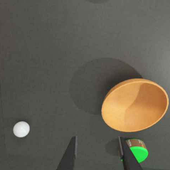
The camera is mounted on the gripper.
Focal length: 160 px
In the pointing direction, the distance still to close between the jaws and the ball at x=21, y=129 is 17.1 cm.
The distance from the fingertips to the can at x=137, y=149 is 37.2 cm.
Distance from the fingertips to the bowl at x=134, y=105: 29.0 cm.
